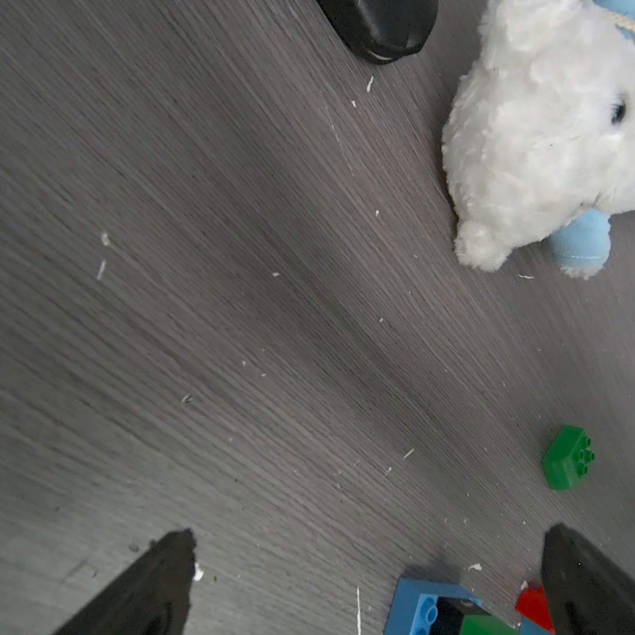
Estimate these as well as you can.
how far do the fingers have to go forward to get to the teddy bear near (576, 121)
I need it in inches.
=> 5.7
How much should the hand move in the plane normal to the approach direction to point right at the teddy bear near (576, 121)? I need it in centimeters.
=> 10.0 right, 8.9 up
